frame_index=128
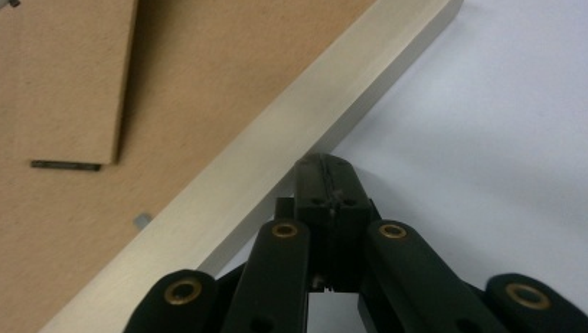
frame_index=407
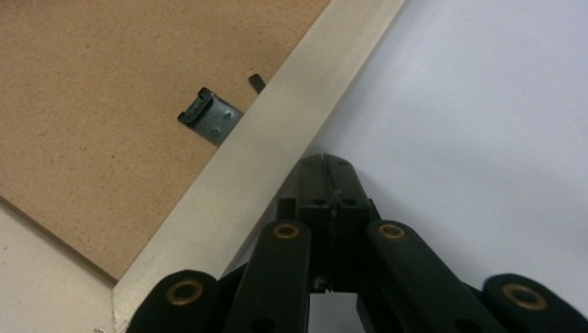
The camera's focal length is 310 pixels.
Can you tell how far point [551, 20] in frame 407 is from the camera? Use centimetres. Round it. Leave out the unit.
15
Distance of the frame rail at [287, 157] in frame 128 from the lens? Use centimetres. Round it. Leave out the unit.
12
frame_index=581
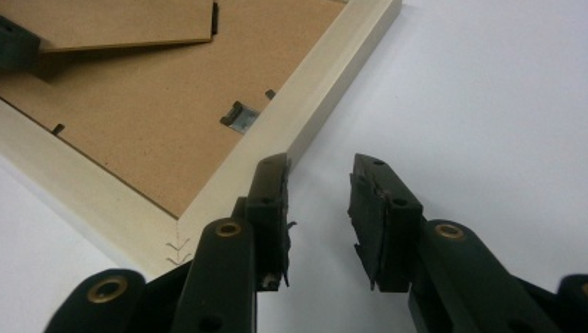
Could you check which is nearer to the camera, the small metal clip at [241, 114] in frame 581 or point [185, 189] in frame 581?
point [185, 189] in frame 581
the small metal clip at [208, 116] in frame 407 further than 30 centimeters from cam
No
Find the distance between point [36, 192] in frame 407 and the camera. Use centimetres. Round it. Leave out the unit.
13
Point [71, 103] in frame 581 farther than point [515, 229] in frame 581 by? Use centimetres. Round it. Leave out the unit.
5
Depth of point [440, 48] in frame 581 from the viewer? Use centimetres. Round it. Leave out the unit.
18
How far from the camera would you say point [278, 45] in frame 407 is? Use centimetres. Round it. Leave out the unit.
15
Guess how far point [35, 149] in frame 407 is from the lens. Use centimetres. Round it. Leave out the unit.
14
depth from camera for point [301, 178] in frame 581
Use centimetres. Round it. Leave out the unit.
15
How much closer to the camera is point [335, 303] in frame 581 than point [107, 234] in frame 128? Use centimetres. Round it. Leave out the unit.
3
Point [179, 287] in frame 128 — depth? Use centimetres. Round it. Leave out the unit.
6
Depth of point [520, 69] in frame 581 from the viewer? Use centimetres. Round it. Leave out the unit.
17
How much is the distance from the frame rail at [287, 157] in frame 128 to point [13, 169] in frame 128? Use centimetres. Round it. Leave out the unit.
16
